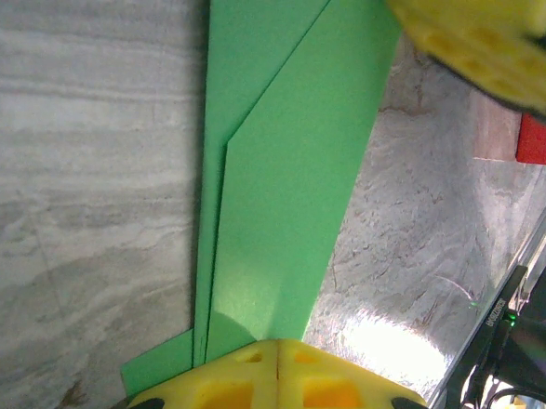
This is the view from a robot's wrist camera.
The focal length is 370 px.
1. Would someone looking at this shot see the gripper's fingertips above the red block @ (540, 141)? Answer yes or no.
No.
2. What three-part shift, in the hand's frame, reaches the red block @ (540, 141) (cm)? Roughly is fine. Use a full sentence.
The arm brings its fingertips to the red block @ (540, 141) by translating the gripper 18 centimeters to the right, 2 centimeters up and 18 centimeters forward.
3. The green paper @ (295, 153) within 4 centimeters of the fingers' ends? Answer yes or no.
no
